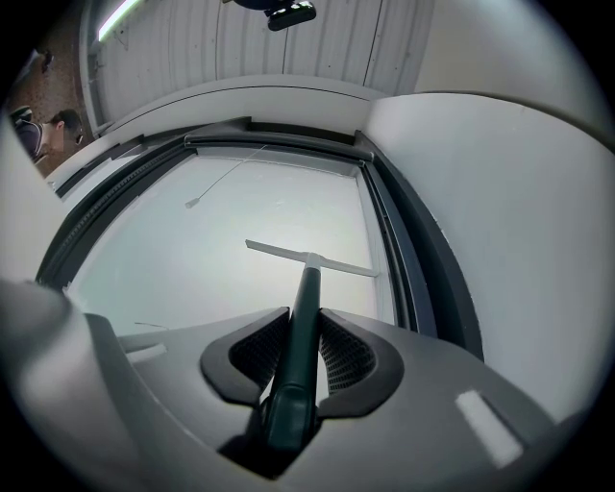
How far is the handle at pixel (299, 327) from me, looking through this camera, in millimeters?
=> Roughly 95 mm.
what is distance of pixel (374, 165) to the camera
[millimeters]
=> The depth is 458 mm.
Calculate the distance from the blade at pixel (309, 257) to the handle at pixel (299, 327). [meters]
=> That's roughly 0.099 m.
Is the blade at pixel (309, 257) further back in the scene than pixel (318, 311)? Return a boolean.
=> True
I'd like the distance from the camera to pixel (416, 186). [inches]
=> Somewhere near 11.7 in.
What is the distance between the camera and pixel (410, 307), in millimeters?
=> 153 mm.
